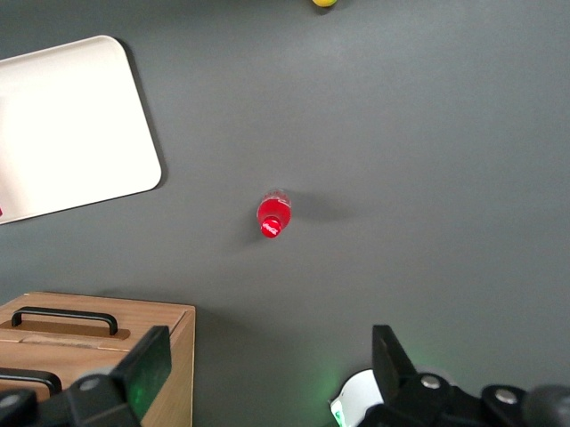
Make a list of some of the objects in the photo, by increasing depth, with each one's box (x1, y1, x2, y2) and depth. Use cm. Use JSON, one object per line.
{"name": "red bottle", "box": [256, 189, 291, 238], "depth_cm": 49.2}
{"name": "wooden drawer box", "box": [0, 293, 195, 427], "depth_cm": 52.5}
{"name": "white tray", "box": [0, 36, 161, 224], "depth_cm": 59.5}

